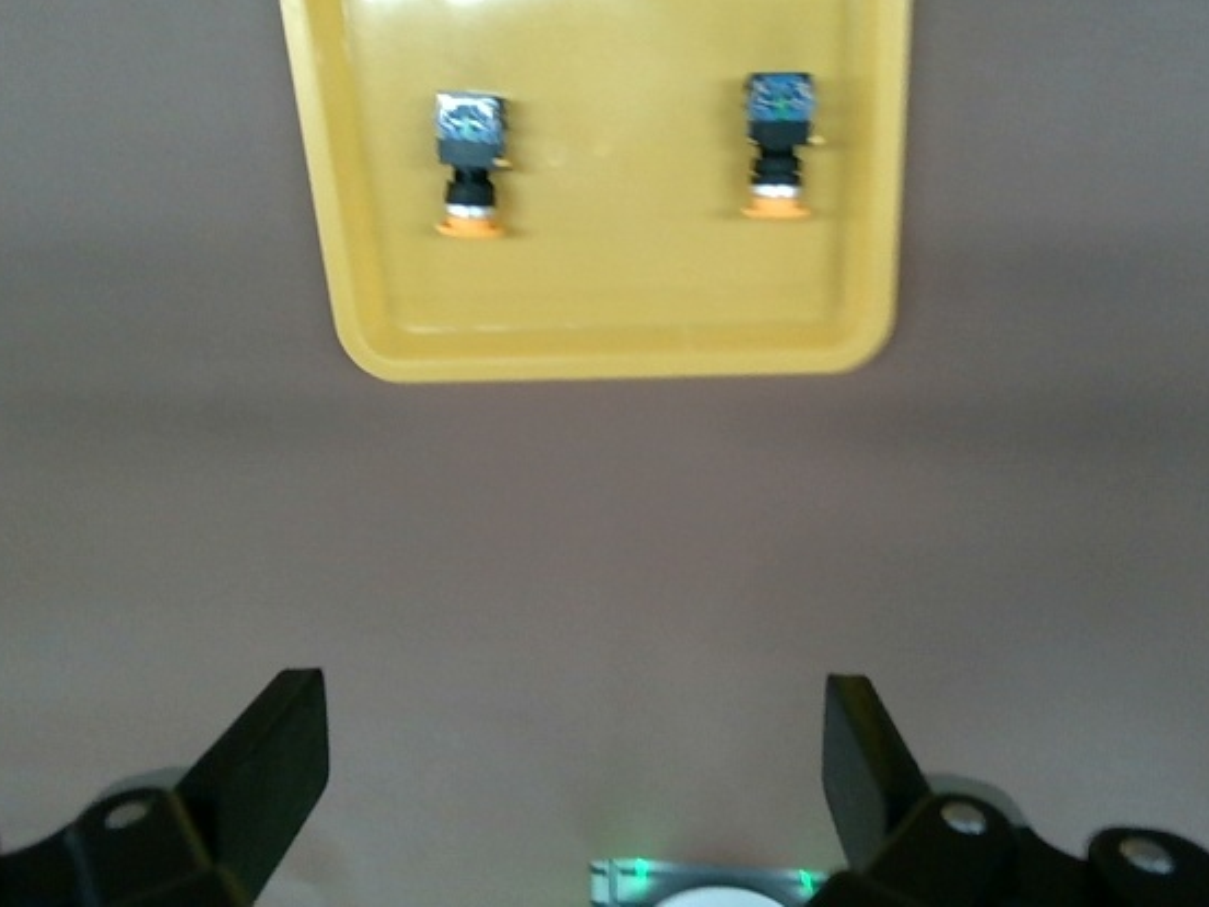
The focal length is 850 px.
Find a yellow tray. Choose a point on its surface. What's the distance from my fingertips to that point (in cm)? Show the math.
Where the fingertips would meet: pixel (584, 693), depth ≈ 16.4 cm
Yellow tray: pixel (614, 303), depth ≈ 53.2 cm
Forward = object depth − fingertip depth = 53.2 − 16.4 = 36.8 cm
Right of the fingertips ≈ -0.6 cm
Down from the fingertips ≈ -11.1 cm
Total distance = √(forward² + right² + down²) = √(36.8² + (-0.6)² + (-11.1)²) = 38.4 cm
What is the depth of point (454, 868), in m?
0.702
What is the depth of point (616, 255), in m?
0.521
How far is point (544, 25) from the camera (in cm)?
47.9
